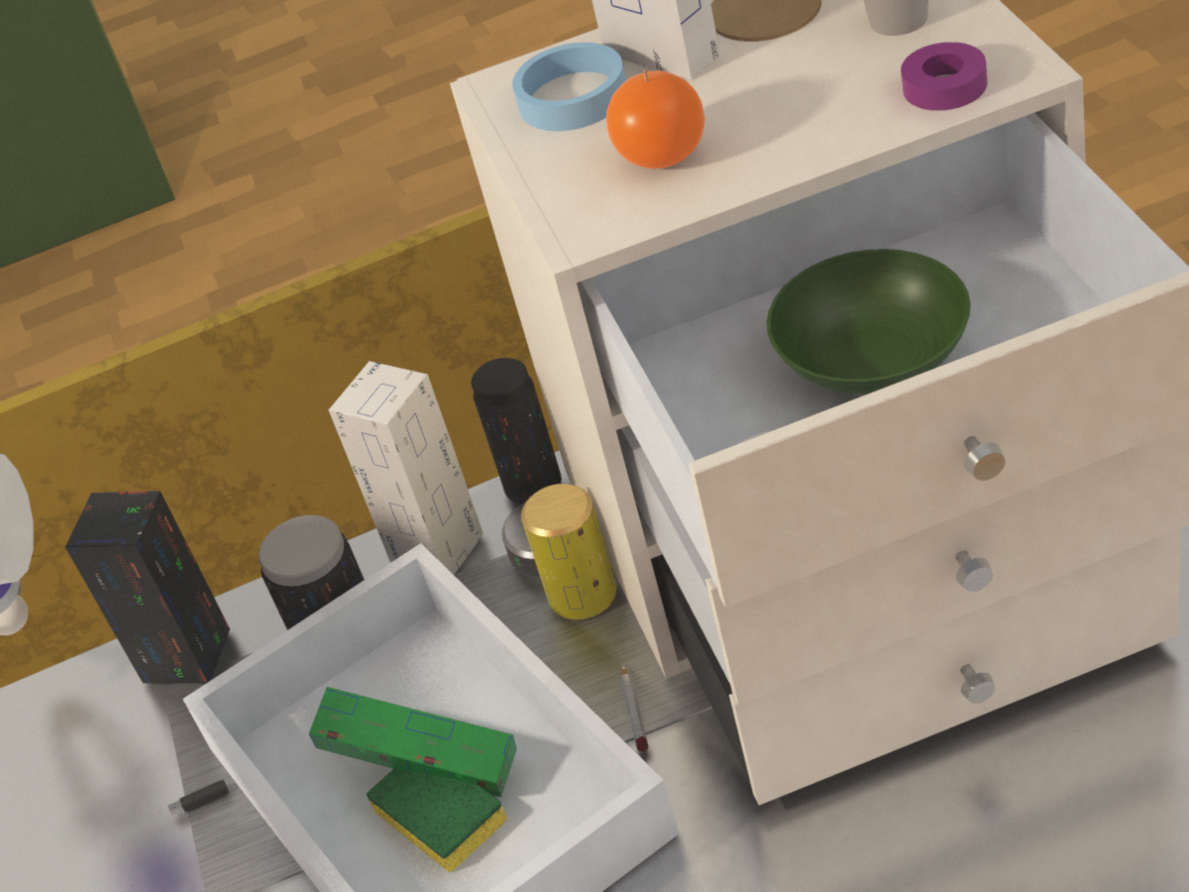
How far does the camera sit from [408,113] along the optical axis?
12.822 ft

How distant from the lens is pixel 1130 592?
155.7cm

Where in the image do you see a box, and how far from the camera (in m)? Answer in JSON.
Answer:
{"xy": [406, 464], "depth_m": 1.751}

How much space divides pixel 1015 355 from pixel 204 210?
2.773 metres

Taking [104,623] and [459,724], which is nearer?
[459,724]

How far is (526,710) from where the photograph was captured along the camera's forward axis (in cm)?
171.7

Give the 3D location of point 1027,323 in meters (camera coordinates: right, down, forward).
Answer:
(0.336, -0.095, 1.480)

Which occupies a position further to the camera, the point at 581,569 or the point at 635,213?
the point at 581,569

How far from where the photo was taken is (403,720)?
65.02 inches

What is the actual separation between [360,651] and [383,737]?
0.553ft

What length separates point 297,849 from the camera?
1.581m

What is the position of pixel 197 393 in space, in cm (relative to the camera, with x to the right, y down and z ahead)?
(-43.7, -5.7, 210.4)

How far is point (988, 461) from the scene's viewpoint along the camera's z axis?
1284mm

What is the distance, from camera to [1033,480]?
4.438ft

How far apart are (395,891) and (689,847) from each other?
25.0cm

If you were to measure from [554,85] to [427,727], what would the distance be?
0.557 m

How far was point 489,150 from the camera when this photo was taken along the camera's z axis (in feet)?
5.036

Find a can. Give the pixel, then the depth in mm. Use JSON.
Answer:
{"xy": [569, 551], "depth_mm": 1719}

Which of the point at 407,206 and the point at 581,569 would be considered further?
the point at 407,206
